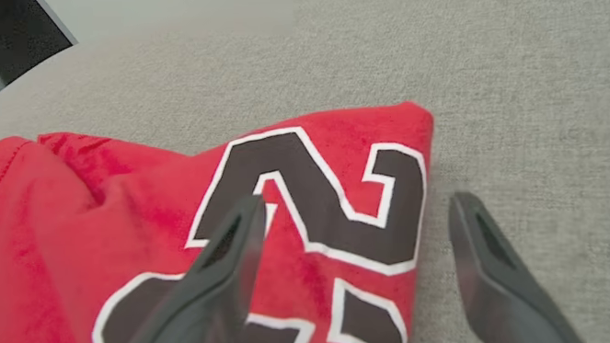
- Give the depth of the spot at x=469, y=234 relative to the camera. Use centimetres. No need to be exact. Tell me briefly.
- From where the picture was taken, the spot at x=469, y=234 is about 9 centimetres away.
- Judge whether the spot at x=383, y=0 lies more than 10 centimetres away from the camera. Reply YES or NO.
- YES
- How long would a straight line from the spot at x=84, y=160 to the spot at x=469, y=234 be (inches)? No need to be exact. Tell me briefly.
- Straight-line distance, the spot at x=84, y=160 to the spot at x=469, y=234: 7 inches.
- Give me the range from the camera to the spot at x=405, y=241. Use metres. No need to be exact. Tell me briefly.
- The range from the camera to the spot at x=405, y=241 is 0.12 metres.
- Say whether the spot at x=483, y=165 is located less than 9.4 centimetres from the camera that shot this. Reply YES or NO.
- NO
